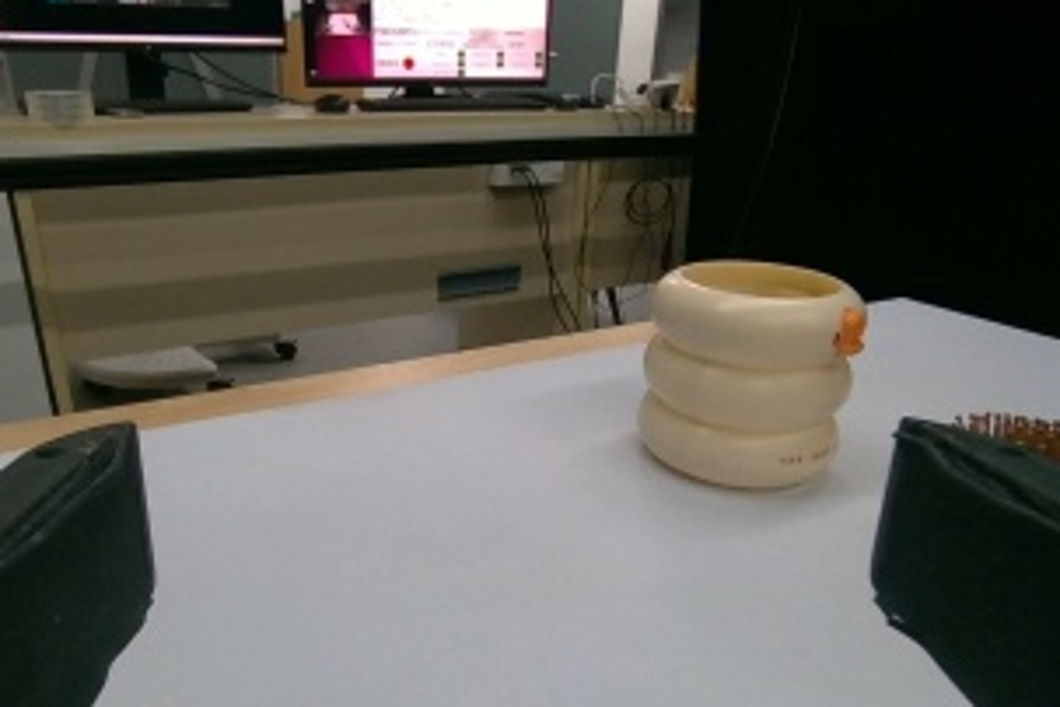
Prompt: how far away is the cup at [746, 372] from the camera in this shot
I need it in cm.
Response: Roughly 36.0cm

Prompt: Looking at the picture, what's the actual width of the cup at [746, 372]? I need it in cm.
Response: Roughly 9.8cm

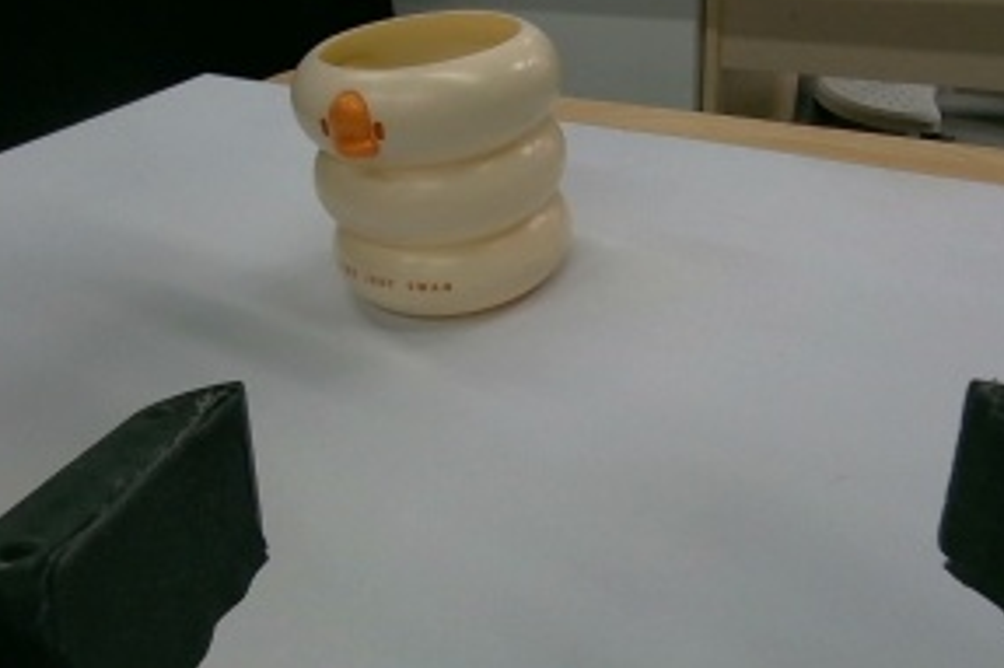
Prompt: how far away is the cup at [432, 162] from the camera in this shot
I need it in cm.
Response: Roughly 26.8cm

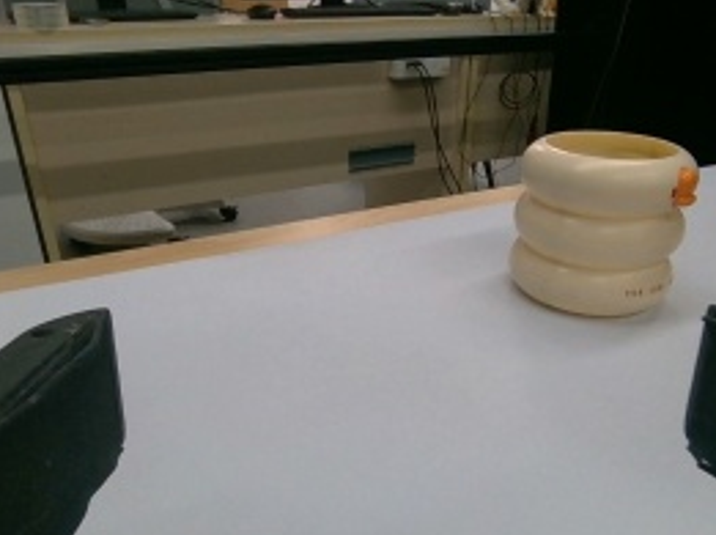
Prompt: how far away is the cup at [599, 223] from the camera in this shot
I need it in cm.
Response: Roughly 34.5cm

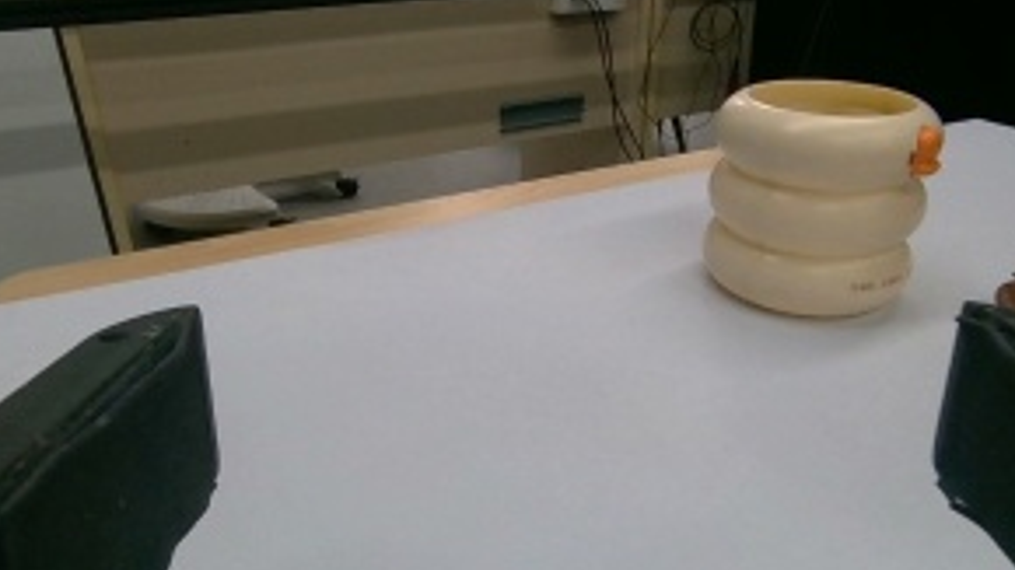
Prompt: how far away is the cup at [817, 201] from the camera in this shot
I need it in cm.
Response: Roughly 34.3cm

